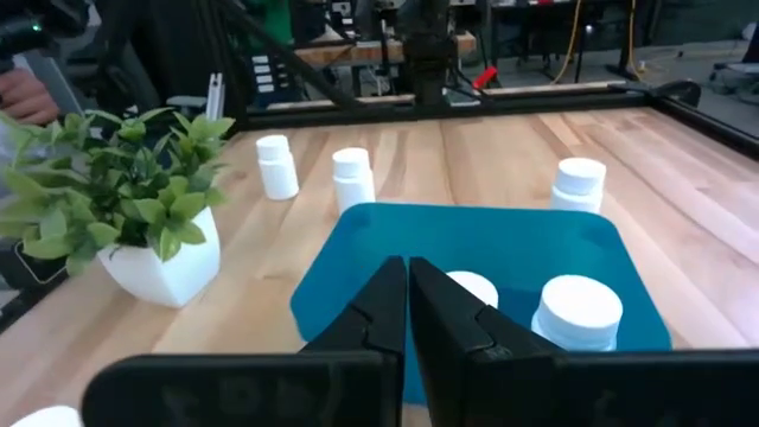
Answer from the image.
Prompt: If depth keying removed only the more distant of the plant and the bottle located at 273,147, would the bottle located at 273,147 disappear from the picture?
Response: Yes

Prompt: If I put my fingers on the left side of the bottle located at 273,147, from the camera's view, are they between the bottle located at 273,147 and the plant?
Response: Yes

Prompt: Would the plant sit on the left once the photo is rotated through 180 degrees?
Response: No

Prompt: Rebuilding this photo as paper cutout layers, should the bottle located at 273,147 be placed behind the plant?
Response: Yes

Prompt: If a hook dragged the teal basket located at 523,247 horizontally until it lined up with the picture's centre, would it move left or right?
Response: Left

